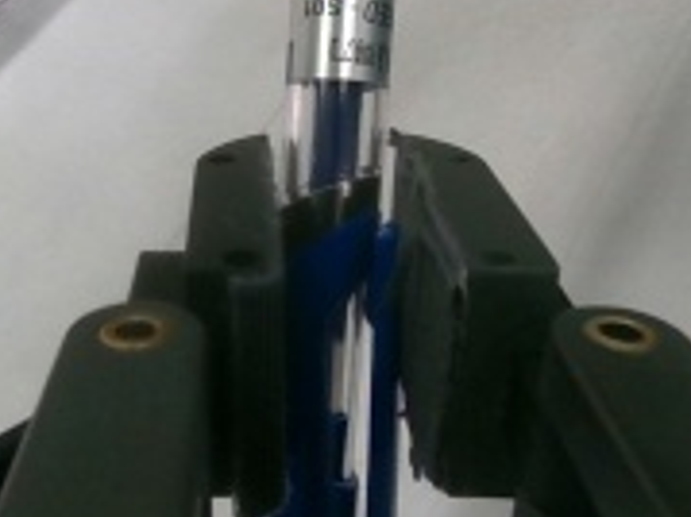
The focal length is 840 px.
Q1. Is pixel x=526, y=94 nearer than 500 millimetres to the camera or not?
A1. yes

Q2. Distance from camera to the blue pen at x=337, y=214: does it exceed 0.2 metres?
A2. no

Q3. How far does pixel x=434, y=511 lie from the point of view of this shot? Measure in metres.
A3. 0.176 metres

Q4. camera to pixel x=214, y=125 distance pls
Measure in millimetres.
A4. 246 millimetres

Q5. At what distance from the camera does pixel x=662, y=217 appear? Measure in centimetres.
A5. 21.8 centimetres

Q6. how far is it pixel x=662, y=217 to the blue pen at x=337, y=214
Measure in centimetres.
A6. 15.3 centimetres

